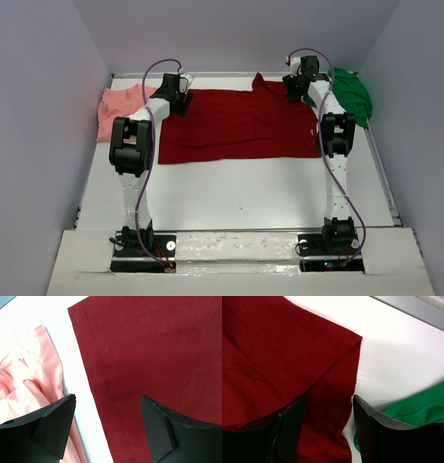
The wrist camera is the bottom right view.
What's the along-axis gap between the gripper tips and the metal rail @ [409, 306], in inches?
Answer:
3.2 inches
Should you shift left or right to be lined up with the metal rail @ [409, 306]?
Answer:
right
